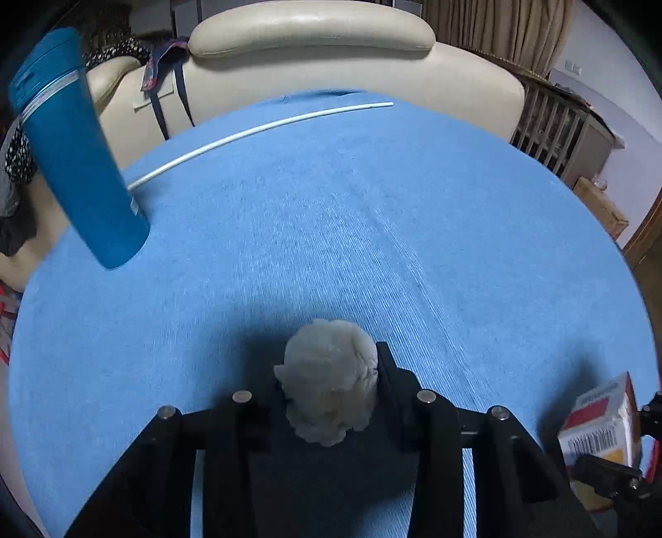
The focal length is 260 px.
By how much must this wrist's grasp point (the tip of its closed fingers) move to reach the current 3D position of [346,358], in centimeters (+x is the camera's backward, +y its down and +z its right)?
(3.4, -0.6, 0.6)

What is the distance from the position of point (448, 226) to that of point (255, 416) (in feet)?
0.637

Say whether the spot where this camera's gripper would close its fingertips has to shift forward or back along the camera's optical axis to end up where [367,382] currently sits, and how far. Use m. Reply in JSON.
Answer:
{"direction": "back", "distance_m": 0.036}

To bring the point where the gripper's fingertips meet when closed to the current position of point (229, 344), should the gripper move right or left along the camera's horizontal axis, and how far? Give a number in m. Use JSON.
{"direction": "left", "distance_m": 0.057}

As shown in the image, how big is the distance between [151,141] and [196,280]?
519 mm

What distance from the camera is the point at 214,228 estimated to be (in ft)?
0.619

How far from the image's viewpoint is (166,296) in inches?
5.92

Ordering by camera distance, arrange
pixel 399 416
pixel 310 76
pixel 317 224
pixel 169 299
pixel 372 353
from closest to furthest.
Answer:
pixel 399 416 < pixel 372 353 < pixel 169 299 < pixel 317 224 < pixel 310 76

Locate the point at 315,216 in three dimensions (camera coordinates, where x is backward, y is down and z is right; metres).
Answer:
(-0.195, -0.053, -0.012)

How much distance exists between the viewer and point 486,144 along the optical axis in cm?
33.1

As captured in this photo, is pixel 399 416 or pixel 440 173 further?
pixel 440 173

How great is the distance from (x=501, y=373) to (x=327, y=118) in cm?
39.5

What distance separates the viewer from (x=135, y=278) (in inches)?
6.26

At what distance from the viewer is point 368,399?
95 millimetres

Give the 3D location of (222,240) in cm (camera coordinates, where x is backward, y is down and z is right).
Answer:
(-18.0, -3.3, -8.2)

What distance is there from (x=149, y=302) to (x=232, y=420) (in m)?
0.131

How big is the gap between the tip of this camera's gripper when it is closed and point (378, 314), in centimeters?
3.6

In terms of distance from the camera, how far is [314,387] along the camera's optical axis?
9.3 centimetres

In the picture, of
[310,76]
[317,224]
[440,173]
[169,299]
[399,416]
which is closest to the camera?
[399,416]

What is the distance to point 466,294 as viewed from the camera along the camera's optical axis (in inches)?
6.03

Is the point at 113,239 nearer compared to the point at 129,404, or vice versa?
the point at 129,404

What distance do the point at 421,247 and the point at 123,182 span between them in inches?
9.93

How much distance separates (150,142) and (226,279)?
0.534 meters

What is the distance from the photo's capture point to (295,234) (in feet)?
0.602

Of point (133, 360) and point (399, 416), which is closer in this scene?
point (399, 416)

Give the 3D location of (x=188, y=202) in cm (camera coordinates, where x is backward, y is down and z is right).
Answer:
(-21.1, -7.9, -13.8)

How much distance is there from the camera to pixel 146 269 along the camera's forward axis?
164 millimetres
